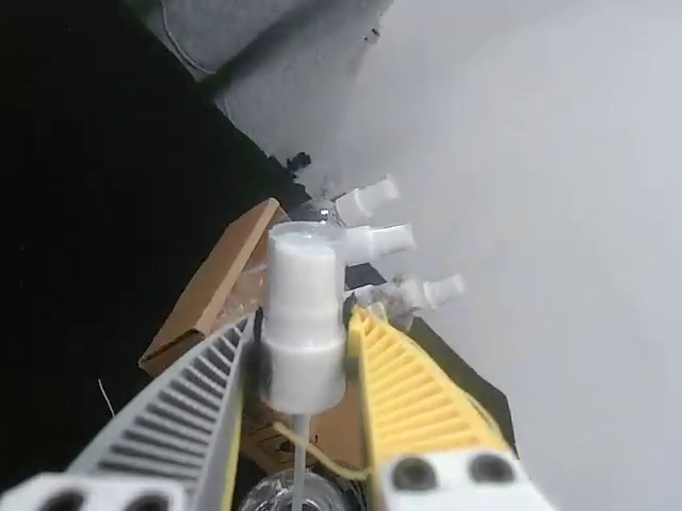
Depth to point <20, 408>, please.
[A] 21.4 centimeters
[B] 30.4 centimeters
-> [A] 21.4 centimeters
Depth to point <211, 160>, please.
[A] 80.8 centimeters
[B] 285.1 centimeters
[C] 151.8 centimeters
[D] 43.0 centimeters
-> [D] 43.0 centimeters
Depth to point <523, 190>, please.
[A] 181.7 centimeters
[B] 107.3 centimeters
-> [B] 107.3 centimeters
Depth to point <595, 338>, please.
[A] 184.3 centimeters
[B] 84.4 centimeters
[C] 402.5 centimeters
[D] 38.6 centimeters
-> [B] 84.4 centimeters
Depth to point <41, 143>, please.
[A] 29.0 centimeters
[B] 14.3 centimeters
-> [A] 29.0 centimeters
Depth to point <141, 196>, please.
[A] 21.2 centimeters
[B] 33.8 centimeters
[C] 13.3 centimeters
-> [B] 33.8 centimeters
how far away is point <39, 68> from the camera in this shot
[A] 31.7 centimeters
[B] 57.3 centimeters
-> [A] 31.7 centimeters
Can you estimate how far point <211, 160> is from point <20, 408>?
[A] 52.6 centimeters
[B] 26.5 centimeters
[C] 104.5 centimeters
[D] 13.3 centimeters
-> [B] 26.5 centimeters
